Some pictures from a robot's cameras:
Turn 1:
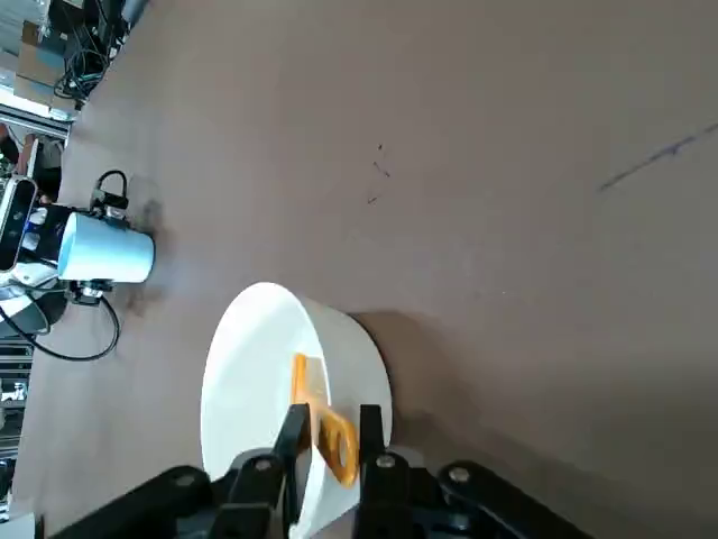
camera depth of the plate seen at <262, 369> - 24.8 centimetres
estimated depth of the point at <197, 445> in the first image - 34.7 centimetres
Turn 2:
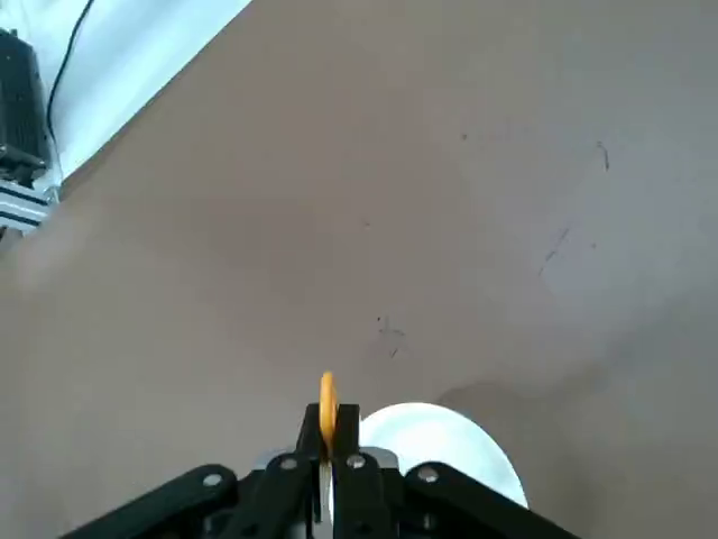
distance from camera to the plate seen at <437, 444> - 25.9 centimetres
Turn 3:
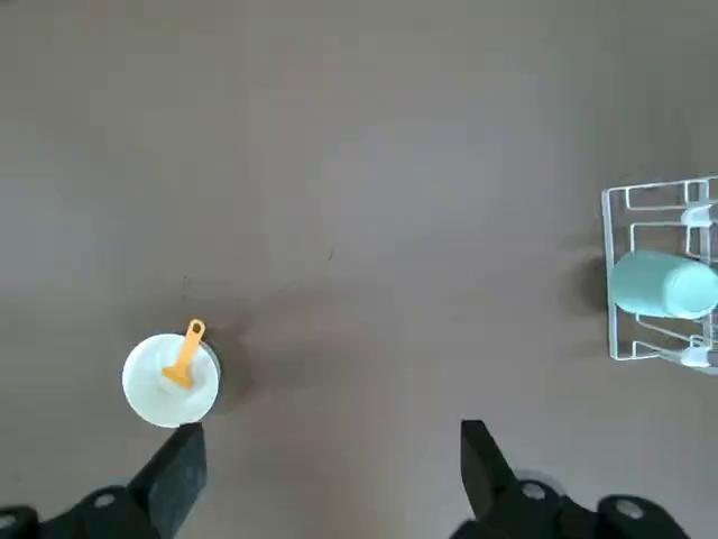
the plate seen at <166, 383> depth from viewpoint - 56.6 centimetres
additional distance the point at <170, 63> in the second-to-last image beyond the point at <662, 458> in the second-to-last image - 27.4 centimetres
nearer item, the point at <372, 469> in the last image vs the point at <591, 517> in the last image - The point at <591, 517> in the last image
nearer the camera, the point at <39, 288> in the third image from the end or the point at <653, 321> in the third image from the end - The point at <653, 321> in the third image from the end
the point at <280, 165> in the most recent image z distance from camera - 56.0 centimetres
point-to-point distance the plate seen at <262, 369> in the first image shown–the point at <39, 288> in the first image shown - 53.6 centimetres
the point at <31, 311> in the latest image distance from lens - 57.4 centimetres
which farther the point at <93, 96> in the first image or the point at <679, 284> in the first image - The point at <93, 96> in the first image
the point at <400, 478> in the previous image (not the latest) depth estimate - 11.0 centimetres
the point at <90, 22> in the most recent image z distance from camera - 54.3 centimetres
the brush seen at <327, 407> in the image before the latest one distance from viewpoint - 13.6 centimetres
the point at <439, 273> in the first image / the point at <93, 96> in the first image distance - 120.6 centimetres
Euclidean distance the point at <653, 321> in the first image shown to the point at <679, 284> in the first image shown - 1.2 centimetres
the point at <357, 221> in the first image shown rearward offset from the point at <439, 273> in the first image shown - 4.7 centimetres
